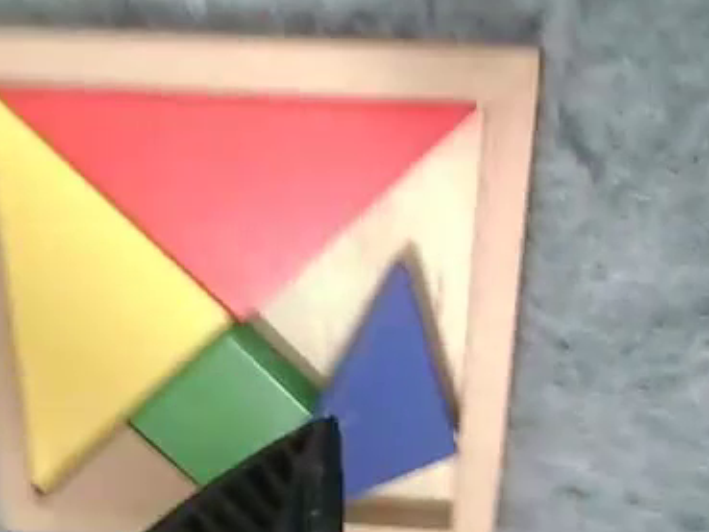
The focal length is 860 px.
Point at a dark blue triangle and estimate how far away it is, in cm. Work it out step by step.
Pixel: (392, 383)
Endpoints: (319, 397), (437, 363)
Size in pixels = √((437 - 319)² + (397 - 363)²) = 123 px
Actual size ≈ 2.8 cm
Depth = focal length × actual size / size in pixels = 860 × 2.8 / 123 = 19.6 cm
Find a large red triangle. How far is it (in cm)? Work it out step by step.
Pixel: (241, 171)
Endpoints: (228, 308), (236, 96)
Size in pixels = √((236 - 228)² + (308 - 96)²) = 212 px
Actual size ≈ 4.4 cm
Depth = focal length × actual size / size in pixels = 860 × 4.4 / 212 = 17.8 cm
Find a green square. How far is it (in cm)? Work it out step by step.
Pixel: (223, 408)
Endpoints: (171, 461), (282, 358)
Size in pixels = √((282 - 171)² + (461 - 358)²) = 151 px
Actual size ≈ 3.6 cm
Depth = focal length × actual size / size in pixels = 860 × 3.6 / 151 = 20.5 cm
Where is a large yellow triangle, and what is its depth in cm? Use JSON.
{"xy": [87, 317], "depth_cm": 19.0}
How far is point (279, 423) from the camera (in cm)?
19.6
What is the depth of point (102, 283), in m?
0.186
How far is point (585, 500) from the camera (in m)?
0.212
